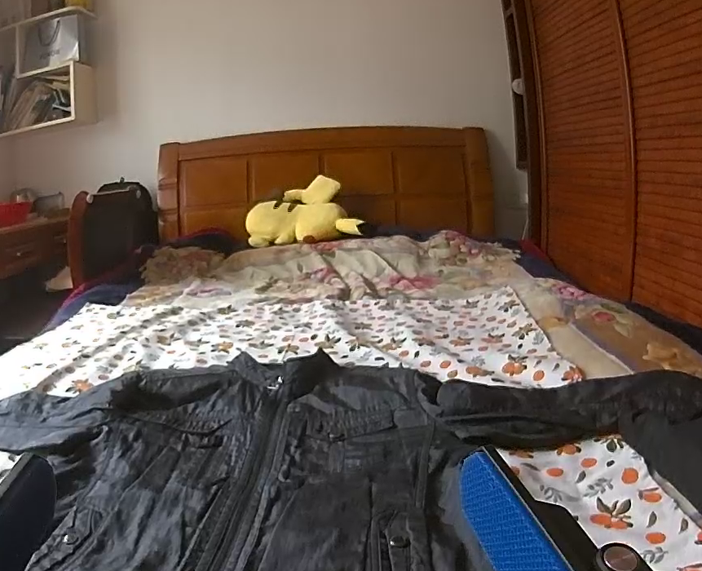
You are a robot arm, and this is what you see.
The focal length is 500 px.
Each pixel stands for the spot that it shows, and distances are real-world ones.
**Question:** How far apart, point to point, are the point at (273, 482) and the point at (459, 398)?
**Answer:** 27.6 cm

**Question:** I need to know: is the point at (368, 540) over 18 cm from the camera? (yes/no)
**Answer:** yes

**Question:** Which has the larger depth value, the point at (273, 482) or the point at (470, 216)?
**Answer:** the point at (470, 216)

**Question:** which one closer to camera, the point at (308, 301) or the point at (459, 398)?
**Answer:** the point at (459, 398)

**Question:** When you look at this photo, can you tell me which of the two, the point at (9, 461) or the point at (50, 15), is positioned farther away from the camera that took it?
**Answer:** the point at (50, 15)

**Question:** Could you tell me how far apart the point at (9, 461) and the point at (50, 15) really are?
**Answer:** 223.2 cm

